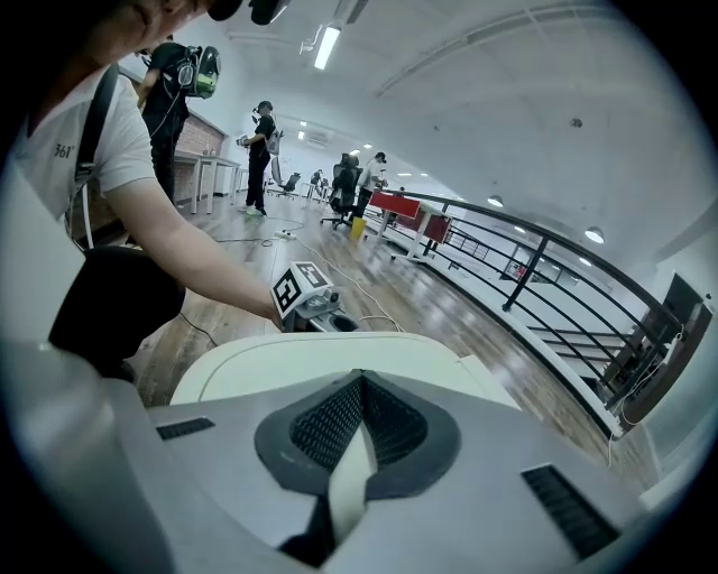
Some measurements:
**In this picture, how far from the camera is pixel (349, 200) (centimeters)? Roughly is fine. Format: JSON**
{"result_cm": 248}

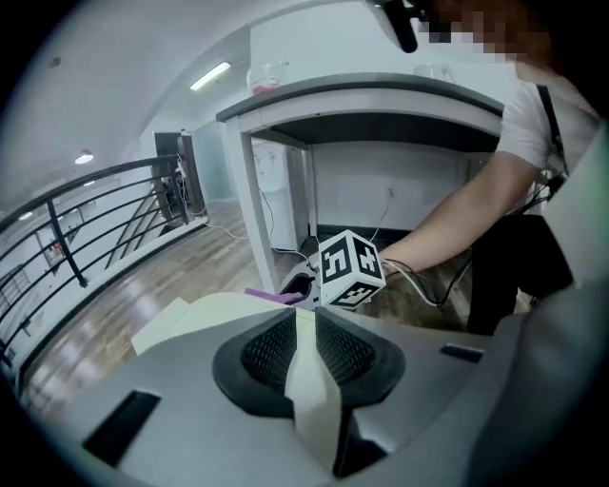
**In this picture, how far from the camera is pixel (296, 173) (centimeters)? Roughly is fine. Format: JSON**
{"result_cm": 88}

